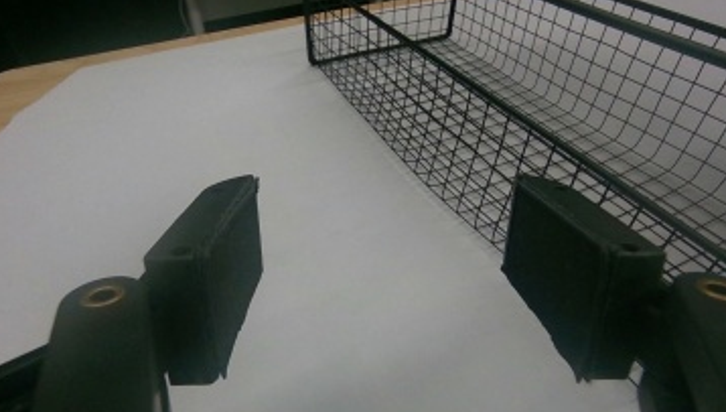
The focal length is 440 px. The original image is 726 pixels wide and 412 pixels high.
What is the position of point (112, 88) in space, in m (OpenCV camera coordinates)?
(-0.208, -0.098, 0.364)

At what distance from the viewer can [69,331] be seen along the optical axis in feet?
0.199

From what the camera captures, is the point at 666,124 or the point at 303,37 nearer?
the point at 666,124

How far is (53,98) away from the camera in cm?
35.2

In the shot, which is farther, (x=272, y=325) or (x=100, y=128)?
(x=100, y=128)

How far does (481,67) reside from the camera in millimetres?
404

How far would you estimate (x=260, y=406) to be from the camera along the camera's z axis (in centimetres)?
16.6

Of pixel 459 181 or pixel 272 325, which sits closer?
pixel 272 325

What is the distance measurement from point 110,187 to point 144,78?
0.156 metres

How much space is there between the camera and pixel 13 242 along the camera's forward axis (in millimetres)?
231

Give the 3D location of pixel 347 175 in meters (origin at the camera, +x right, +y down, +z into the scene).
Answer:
(-0.010, -0.019, 0.278)

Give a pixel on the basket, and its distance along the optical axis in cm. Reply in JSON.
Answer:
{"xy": [576, 108], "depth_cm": 34.9}

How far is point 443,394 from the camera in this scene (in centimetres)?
17.1

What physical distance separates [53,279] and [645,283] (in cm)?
24.4

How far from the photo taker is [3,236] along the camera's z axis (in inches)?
9.22

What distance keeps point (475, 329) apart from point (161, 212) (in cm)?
18.1

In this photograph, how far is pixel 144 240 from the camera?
0.231 m

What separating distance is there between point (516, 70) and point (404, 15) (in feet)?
0.556
